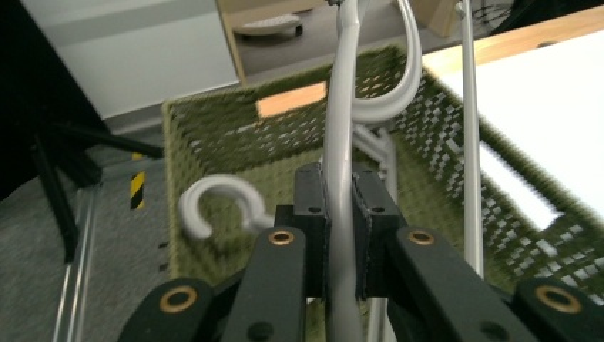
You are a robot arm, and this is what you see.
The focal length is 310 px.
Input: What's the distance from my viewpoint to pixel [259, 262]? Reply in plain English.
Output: Pixel [259, 262] lies at roughly 65 mm from the camera.
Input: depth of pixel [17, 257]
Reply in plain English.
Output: Pixel [17, 257] lies at roughly 1027 mm from the camera.
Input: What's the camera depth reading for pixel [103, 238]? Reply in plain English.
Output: The photo places pixel [103, 238] at a depth of 1052 mm.
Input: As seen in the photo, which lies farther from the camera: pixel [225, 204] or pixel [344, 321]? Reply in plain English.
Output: Between pixel [225, 204] and pixel [344, 321], the greater distance from the camera belongs to pixel [225, 204].
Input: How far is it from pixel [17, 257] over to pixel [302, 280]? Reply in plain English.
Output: The direct distance between pixel [17, 257] and pixel [302, 280] works out to 1383 mm.
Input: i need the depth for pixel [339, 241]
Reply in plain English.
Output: Along the camera's viewing axis, pixel [339, 241] is 86 mm out.
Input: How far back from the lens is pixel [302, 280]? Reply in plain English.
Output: The range from the camera to pixel [302, 280] is 60 mm.
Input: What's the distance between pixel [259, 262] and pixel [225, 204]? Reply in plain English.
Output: The 3D distance between pixel [259, 262] and pixel [225, 204] comes to 299 mm.
